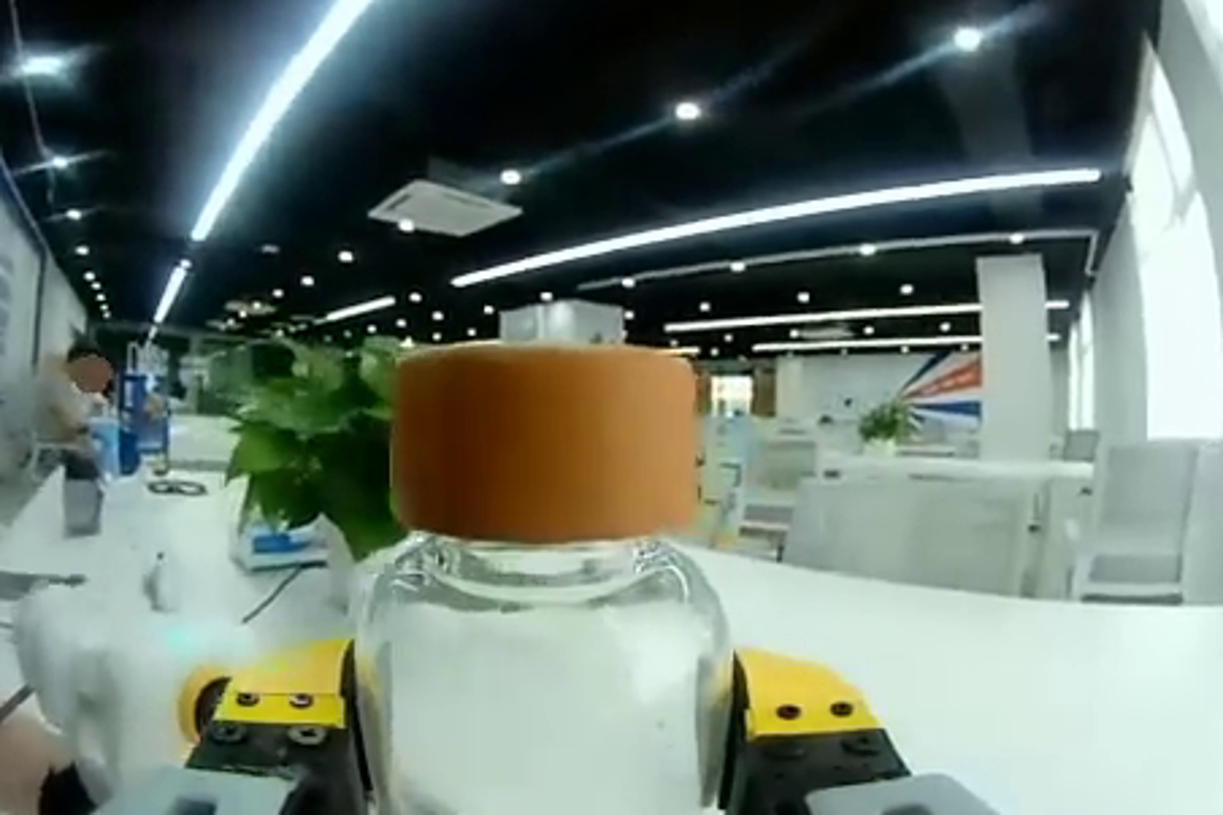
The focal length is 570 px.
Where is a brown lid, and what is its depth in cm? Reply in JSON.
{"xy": [545, 439], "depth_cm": 7.4}
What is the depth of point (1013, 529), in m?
0.664
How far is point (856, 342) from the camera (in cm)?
457.8
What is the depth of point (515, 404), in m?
0.075
